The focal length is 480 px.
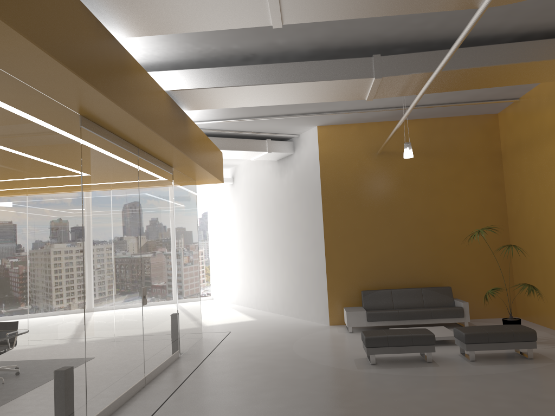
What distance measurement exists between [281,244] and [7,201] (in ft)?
30.5

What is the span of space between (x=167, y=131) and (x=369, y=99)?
314 cm

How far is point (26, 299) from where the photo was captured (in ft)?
12.9

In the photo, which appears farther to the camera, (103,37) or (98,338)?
(98,338)

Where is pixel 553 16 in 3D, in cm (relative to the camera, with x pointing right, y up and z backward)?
(350, 243, -610)

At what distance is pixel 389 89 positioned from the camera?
23.4ft

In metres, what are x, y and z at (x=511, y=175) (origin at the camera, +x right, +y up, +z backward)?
(4.98, 0.69, -10.24)

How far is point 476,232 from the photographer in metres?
8.12

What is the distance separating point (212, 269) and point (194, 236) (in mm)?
8259

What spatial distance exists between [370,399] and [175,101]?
16.1 ft

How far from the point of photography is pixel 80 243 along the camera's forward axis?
4922 mm

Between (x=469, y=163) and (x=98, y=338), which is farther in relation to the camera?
(x=469, y=163)

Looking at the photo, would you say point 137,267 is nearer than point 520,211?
Yes

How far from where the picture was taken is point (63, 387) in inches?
174

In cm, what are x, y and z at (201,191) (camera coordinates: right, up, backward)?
(-286, 62, -1806)

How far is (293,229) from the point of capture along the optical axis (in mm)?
12090

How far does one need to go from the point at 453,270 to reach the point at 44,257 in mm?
8692

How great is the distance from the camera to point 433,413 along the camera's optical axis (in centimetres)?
491

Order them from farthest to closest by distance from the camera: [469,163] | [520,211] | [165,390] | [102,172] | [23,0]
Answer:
[469,163] > [520,211] > [165,390] > [102,172] > [23,0]

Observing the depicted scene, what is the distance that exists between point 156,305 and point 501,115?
8.30 meters

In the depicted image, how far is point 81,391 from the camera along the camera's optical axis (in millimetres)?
4749

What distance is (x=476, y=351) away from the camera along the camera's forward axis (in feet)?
24.4

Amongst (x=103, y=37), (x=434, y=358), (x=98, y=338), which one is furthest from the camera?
(x=434, y=358)
